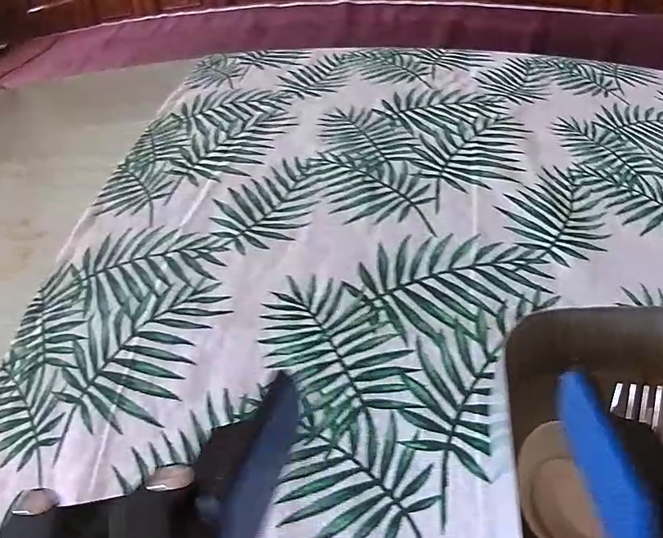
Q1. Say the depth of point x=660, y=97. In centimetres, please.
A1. 42.6 centimetres

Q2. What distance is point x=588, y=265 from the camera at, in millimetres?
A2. 281 millimetres

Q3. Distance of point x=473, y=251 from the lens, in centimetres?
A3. 30.1 centimetres

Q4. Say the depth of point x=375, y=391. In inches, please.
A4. 9.6 inches

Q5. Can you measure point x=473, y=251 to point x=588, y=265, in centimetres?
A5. 7.4 centimetres

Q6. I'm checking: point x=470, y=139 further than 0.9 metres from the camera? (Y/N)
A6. N

